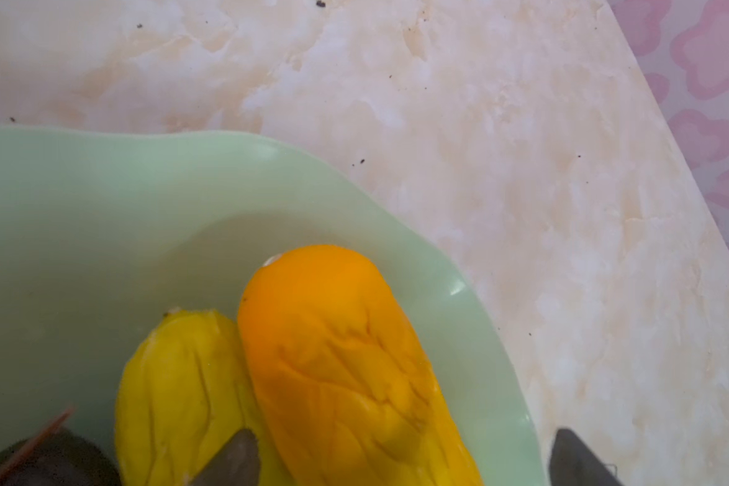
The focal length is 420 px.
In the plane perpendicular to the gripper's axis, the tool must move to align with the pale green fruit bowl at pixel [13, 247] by 0.091 m left and 0.037 m up.
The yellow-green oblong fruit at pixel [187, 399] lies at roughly 0.112 m from the camera.
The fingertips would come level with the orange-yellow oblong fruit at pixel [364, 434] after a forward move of 0.009 m.
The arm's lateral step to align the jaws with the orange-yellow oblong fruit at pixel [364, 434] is 0.009 m left.
